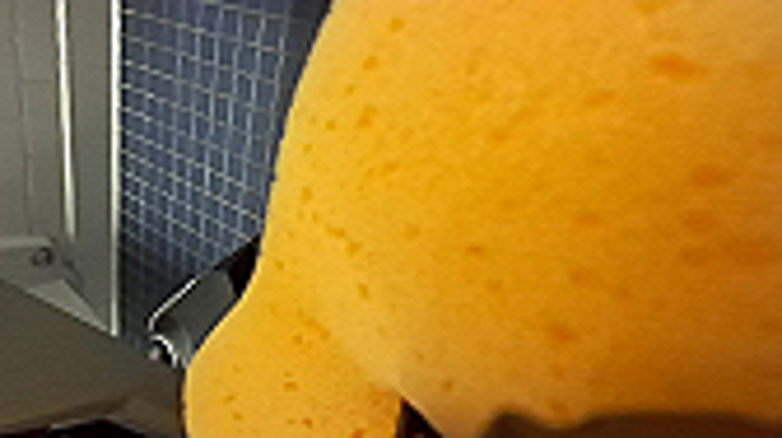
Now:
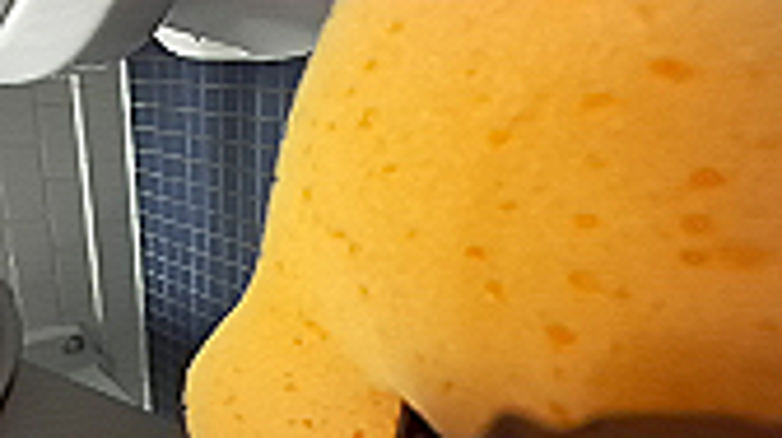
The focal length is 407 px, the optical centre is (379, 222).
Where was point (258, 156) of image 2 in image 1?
[254, 87]
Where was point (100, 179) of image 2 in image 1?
[80, 87]
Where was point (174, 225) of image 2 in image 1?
[157, 149]
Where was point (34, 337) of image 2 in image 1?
[2, 245]
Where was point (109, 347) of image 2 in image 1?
[79, 263]
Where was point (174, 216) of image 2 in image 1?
[156, 139]
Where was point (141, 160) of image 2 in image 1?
[127, 74]
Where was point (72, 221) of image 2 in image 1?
[47, 128]
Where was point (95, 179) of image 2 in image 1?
[75, 84]
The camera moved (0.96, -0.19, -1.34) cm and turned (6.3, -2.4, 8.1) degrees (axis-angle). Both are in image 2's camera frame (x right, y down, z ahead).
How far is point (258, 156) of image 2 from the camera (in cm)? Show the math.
In image 1: (254, 87)
Lens distortion: small
Without the rotation = (254, 87) rotated by (-6.3, 2.4, -8.1) degrees = (262, 153)
Disparity in x = 262 - 258 = 4 px, too small to triangulate
Estimated depth ≈ 75.4 cm
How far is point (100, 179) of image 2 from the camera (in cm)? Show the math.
In image 1: (80, 87)
Lens distortion: small
Without the rotation = (80, 87) rotated by (-6.3, 2.4, -8.1) degrees = (100, 178)
Disparity in y = 178 - 179 = -1 px, too small to triangulate
Estimated depth ≈ 92.2 cm
